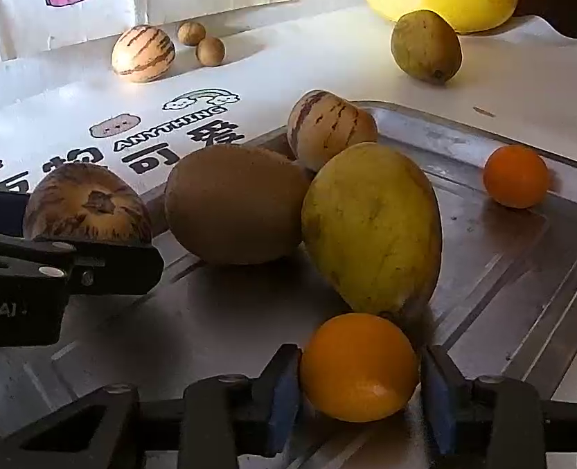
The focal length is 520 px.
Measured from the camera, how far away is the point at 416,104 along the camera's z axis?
34.8 centimetres

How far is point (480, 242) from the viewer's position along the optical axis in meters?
0.217

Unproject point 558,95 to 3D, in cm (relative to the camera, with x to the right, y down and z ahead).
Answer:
(20.8, -11.0, 35.6)

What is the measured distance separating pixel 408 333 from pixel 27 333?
12.6 centimetres

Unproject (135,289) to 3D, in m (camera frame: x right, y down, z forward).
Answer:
(-0.053, 0.019, 0.173)

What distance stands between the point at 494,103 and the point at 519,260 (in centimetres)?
18.5

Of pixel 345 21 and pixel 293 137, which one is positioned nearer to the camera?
pixel 293 137

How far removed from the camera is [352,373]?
0.417 ft

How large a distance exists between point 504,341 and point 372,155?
0.083m

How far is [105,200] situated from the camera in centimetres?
18.3

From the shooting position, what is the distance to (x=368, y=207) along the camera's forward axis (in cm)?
17.0

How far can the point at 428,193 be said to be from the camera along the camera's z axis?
0.175m

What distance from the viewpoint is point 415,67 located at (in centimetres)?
36.9

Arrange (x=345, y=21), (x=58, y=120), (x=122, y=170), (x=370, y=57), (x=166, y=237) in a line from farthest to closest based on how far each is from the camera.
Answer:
1. (x=345, y=21)
2. (x=370, y=57)
3. (x=58, y=120)
4. (x=122, y=170)
5. (x=166, y=237)

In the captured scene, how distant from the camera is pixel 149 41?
395 millimetres

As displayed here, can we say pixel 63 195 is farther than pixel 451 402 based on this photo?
Yes

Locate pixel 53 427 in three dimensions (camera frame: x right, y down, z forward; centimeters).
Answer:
(-4.0, 3.1, 7.6)

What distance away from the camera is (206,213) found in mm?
201

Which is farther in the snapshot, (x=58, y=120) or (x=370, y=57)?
(x=370, y=57)

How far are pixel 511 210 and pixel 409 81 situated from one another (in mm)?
187

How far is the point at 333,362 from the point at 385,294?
4.2 centimetres

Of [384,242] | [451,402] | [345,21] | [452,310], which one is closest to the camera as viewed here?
[451,402]

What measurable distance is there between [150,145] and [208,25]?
9.12 inches
